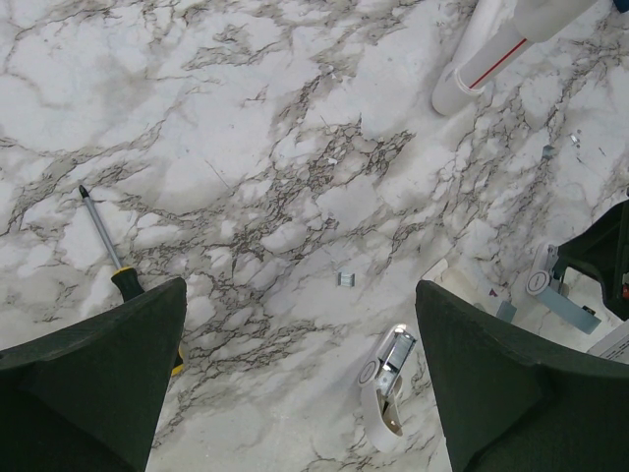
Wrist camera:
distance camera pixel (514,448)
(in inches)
3.0 in.

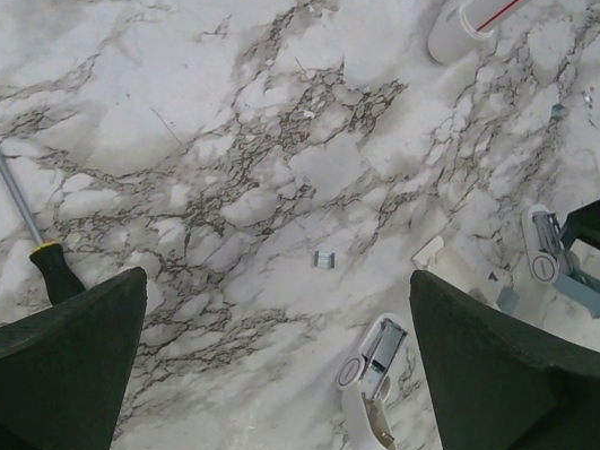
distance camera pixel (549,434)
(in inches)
2.7 in.

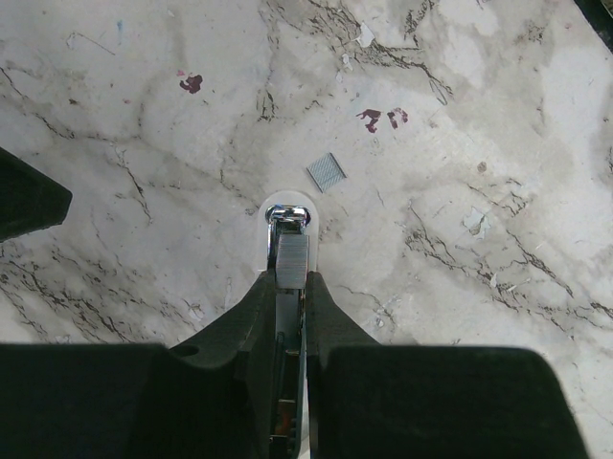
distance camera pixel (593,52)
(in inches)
6.2 in.

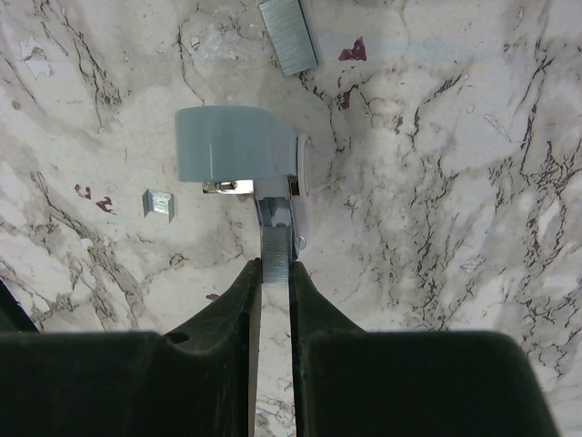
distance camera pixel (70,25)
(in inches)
5.0 in.

